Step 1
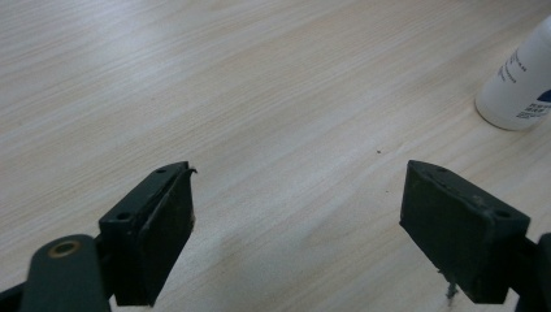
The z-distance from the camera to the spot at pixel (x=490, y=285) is 7.0 centimetres.
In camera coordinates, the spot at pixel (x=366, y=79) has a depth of 21.9 centimetres.
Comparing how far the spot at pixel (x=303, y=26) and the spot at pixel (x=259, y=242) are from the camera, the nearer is the spot at pixel (x=259, y=242).
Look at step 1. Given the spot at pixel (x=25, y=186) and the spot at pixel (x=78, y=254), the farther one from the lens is the spot at pixel (x=25, y=186).
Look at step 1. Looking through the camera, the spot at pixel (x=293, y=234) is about 17.0 centimetres away.
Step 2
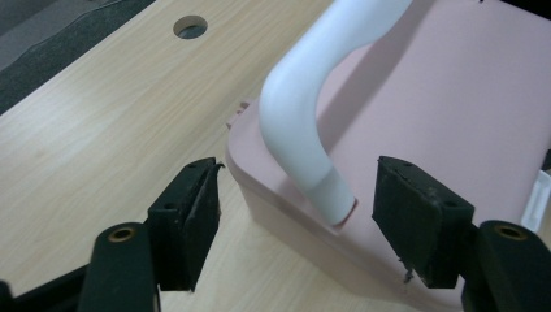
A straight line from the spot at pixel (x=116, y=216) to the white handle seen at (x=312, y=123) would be 25.9 centimetres long.
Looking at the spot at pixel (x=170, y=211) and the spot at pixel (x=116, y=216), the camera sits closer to the spot at pixel (x=170, y=211).
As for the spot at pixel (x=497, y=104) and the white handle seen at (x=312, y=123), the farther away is the spot at pixel (x=497, y=104).
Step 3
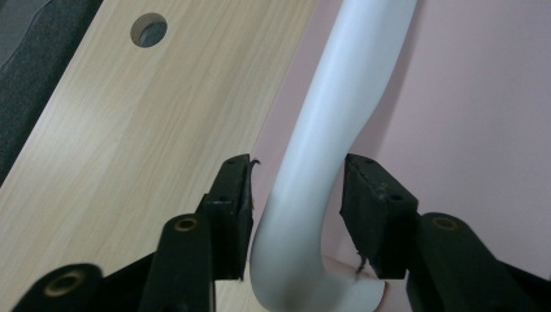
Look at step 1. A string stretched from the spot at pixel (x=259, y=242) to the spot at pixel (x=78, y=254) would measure 11.8 centimetres.
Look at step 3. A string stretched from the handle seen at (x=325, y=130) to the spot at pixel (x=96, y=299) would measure 7.1 centimetres.
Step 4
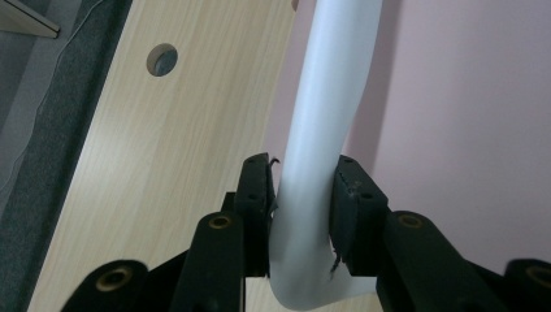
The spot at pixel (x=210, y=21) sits 37.4 centimetres from the camera.
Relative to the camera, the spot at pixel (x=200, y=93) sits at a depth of 35.9 centimetres.
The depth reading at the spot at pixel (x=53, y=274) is 36.2 centimetres.
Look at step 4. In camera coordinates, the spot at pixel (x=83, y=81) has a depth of 115.5 centimetres.
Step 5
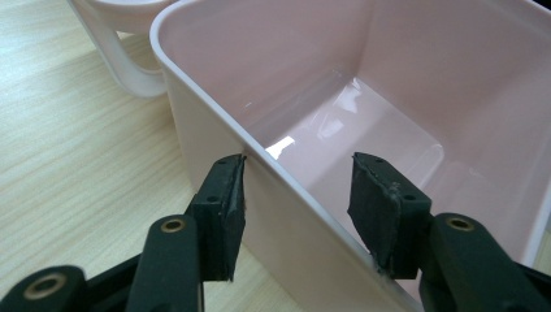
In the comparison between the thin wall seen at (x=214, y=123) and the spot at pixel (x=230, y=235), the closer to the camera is the spot at pixel (x=230, y=235).
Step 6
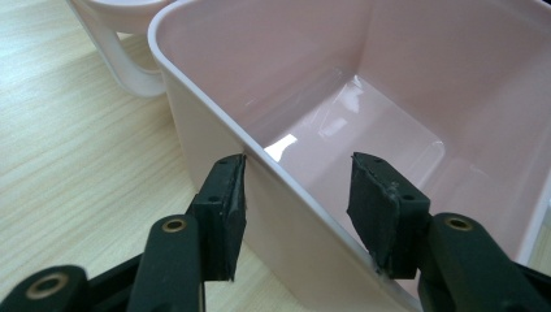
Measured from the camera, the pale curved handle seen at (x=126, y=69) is 17.4 centimetres away.
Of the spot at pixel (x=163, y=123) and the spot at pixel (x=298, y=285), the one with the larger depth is the spot at pixel (x=163, y=123).
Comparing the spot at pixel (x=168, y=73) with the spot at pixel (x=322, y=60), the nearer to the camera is the spot at pixel (x=168, y=73).
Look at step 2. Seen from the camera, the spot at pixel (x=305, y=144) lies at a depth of 11.0 centimetres.
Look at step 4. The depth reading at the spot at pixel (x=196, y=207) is 33.5 centimetres.
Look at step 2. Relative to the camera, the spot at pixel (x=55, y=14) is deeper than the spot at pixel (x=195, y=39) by 81.6 centimetres.
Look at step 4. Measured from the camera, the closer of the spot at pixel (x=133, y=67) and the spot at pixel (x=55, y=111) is the spot at pixel (x=133, y=67).
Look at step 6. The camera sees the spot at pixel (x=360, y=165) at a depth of 8.8 centimetres.
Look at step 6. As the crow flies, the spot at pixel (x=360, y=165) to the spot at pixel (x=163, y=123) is 19.3 centimetres.
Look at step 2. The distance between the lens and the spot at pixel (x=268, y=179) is 16.2 centimetres.
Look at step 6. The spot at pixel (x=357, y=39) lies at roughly 27.2 centimetres from the camera.
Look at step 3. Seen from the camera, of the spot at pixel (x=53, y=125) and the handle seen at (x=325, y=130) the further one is the spot at pixel (x=53, y=125).
